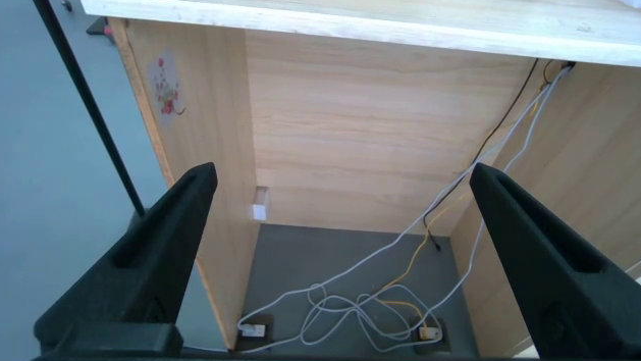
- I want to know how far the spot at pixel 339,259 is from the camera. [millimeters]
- 1229 millimeters
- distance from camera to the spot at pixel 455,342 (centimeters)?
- 108.1 centimeters
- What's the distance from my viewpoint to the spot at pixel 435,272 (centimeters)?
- 122.0 centimeters
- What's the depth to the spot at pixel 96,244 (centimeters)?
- 116.4 centimeters
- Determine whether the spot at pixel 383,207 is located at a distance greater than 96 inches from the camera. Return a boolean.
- false
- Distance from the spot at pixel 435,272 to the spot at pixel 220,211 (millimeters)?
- 844 millimeters
